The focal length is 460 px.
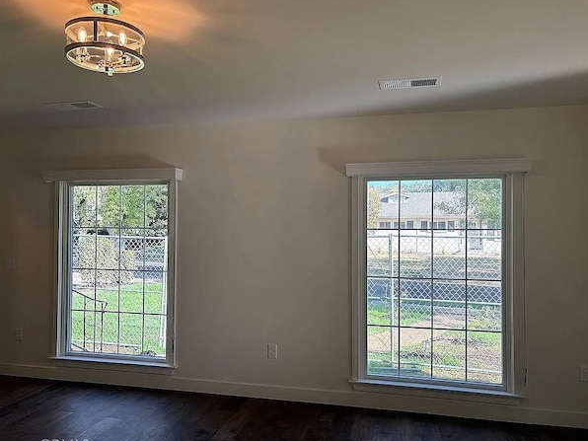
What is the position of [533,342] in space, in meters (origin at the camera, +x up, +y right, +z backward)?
(-0.94, 1.83, -3.57)

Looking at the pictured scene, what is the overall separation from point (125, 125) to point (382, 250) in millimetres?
2606

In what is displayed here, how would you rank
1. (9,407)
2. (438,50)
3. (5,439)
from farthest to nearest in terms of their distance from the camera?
1. (9,407)
2. (5,439)
3. (438,50)

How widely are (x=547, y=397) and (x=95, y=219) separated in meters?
4.22

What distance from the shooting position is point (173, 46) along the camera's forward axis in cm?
233

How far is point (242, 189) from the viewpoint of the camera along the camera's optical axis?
4.11m

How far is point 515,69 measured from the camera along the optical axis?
2.69m

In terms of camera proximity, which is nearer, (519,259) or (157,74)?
(157,74)

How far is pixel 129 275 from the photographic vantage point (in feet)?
14.6

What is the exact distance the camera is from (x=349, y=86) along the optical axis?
119 inches

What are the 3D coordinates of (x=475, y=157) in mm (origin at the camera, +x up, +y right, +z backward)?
(500, 1432, -3671)

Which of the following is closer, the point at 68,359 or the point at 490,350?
the point at 490,350

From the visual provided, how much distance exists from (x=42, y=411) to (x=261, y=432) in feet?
5.96

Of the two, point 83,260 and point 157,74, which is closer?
point 157,74

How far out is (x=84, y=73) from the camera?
9.18ft

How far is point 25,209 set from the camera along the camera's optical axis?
4.59 meters

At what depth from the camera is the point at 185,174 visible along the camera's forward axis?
423 cm

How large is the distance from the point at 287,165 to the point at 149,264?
163 cm

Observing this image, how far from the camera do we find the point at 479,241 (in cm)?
374

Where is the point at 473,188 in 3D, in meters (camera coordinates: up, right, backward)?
(0.25, 1.44, -3.74)

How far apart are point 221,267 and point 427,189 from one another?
1.90 metres

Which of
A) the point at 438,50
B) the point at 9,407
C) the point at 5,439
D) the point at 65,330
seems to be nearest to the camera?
the point at 438,50

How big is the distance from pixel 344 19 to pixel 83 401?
371cm
